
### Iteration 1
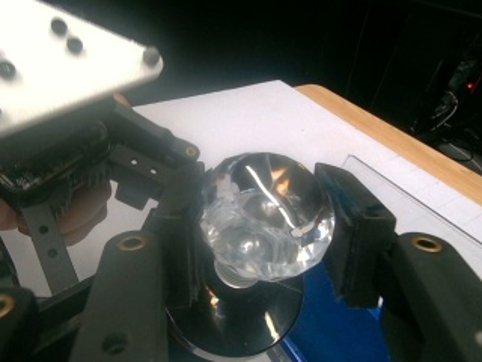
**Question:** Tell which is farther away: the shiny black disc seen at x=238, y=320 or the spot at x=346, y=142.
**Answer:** The spot at x=346, y=142 lies farther out.


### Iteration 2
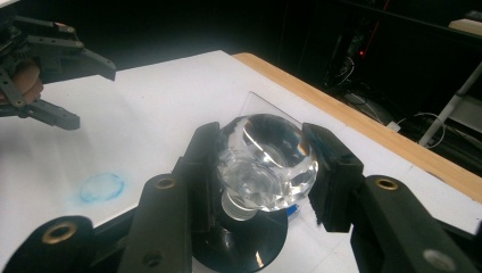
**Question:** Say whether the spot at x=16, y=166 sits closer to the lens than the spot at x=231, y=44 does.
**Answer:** yep


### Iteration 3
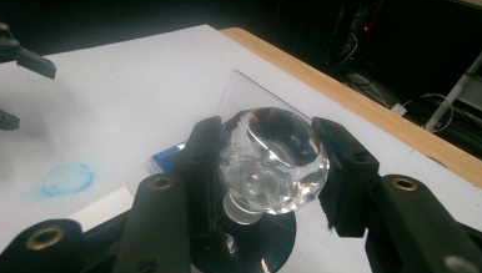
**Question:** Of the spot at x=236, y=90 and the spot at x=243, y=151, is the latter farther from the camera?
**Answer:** nope

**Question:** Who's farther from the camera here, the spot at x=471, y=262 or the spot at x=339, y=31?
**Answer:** Farther: the spot at x=339, y=31

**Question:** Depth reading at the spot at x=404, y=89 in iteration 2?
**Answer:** Approximately 164.8 cm.

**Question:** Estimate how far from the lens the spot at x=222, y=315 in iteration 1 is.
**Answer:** 10.7 cm or so.


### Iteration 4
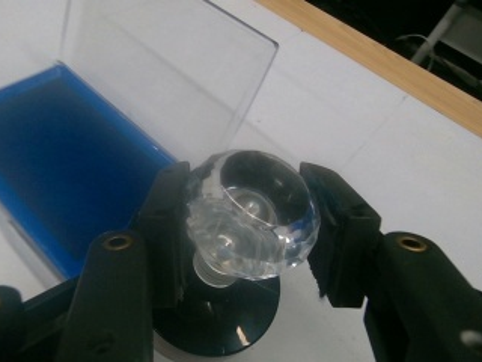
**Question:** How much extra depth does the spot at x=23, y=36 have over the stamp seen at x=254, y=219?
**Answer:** Something like 16.2 cm.

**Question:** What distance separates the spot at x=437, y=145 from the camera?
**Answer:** It's about 27.7 cm away.

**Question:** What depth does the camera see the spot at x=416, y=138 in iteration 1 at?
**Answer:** Somewhere near 172.9 cm.

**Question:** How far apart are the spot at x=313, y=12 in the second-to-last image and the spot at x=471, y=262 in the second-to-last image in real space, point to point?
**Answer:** It comes to 169.0 cm.


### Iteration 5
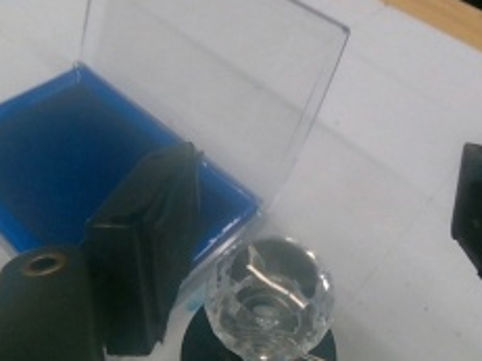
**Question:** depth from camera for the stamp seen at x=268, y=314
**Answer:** It's about 11.7 cm away.

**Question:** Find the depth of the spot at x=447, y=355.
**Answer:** The camera is 17.7 cm from the spot at x=447, y=355.

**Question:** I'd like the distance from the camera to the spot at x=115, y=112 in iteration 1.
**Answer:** Around 14.9 cm.

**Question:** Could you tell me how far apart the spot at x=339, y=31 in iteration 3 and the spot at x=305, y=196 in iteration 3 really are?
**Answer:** About 183.6 cm, straight-line.

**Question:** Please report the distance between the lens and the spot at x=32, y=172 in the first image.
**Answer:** About 12.9 cm from the camera.

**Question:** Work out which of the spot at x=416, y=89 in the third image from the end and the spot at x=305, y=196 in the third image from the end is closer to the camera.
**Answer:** the spot at x=305, y=196 in the third image from the end

